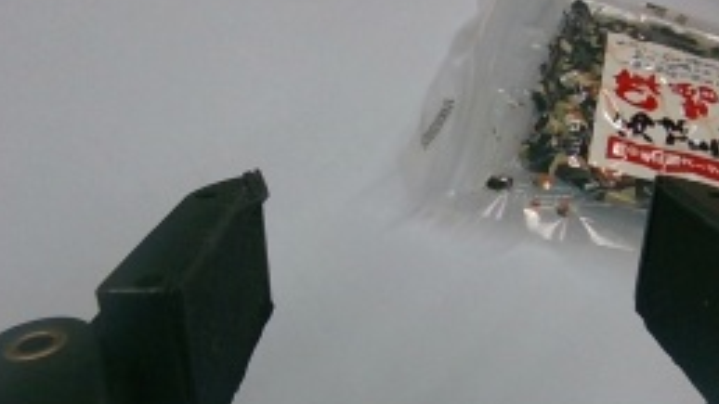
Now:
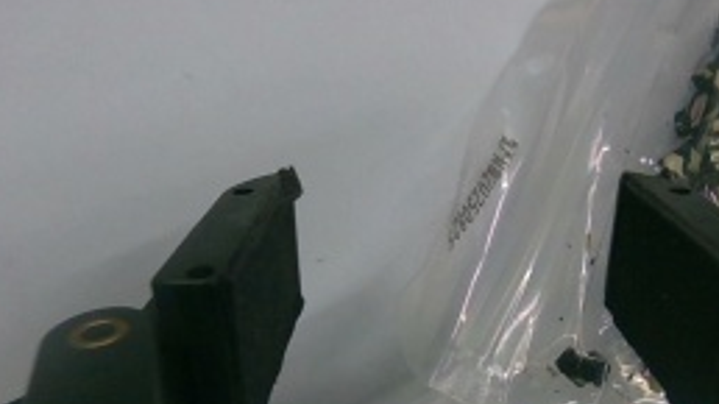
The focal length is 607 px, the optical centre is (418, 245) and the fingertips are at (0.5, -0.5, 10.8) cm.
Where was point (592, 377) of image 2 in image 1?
[504, 186]
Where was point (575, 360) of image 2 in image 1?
[495, 180]
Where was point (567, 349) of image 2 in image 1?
[490, 177]
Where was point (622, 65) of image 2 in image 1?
[506, 49]
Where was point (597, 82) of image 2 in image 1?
[494, 60]
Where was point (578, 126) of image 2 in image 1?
[484, 83]
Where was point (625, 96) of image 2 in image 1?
[510, 63]
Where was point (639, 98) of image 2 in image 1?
[519, 63]
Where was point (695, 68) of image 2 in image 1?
[549, 41]
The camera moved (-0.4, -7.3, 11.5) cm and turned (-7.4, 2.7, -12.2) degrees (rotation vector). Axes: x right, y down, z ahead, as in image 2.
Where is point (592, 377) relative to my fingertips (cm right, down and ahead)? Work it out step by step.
Match in image 1: (504, 186)
Lens distortion: small
With the camera's turn undone = (504, 186) rotated by (7.4, -2.7, 12.2) degrees = (496, 124)
Parallax in y = 124 − 377 = -253 px
Pixels from centre = 124 − 245 = -121 px
Depth = (focal length × move down − pixels from centre × move ahead) ÷ parallax = (607 × (-7.3) − (-121) × 11.5) ÷ (-253) = (-4431.1 − (-1391.5)) ÷ (-253) = -3039.6 ÷ (-253) = 12.0 cm
Right of the camera = (x − centre x) × depth ÷ focal length = (592 − 418) × 12.0 ÷ 607 = 3.4 cm
Down from the camera = (y − centre y) × depth ÷ focal length = (377 − 245) × 12.0 ÷ 607 = 2.6 cm
From the fingertips = (right, down, depth) − fingertips = (3.4, 2.6, 12.0) − (0.5, -0.5, 10.8) = (2.9, 3.1, 1.2) cm
Would closing now pinch that exact spot? no
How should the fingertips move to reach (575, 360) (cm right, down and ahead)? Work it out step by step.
Match in image 1: (495, 180)
Lens distortion: small
With the camera's turn undone = (495, 180) rotated by (7.4, -2.7, 12.2) degrees = (488, 115)
Parallax in y = 115 − 360 = -245 px
Pixels from centre = 115 − 245 = -130 px
Depth = (focal length × move down − pixels from centre × move ahead) ÷ parallax = (607 × (-7.3) − (-130) × 11.5) ÷ (-245) = (-4431.1 − (-1495)) ÷ (-245) = -2936.1 ÷ (-245) = 12.0 cm
Right of the camera = (x − centre x) × depth ÷ focal length = (575 − 418) × 12.0 ÷ 607 = 3.1 cm
Down from the camera = (y − centre y) × depth ÷ focal length = (360 − 245) × 12.0 ÷ 607 = 2.3 cm
From the fingertips = (right, down, depth) − fingertips = (3.1, 2.3, 12.0) − (0.5, -0.5, 10.8) = (2.6, 2.8, 1.2) cm
Would closing now pinch that exact spot? no
